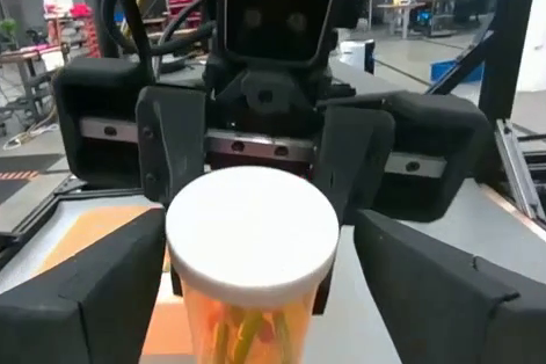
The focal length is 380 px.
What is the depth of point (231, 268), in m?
0.085
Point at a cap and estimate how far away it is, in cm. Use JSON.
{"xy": [252, 220], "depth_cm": 9.7}
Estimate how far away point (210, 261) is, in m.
0.087
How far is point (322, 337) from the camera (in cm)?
35.7
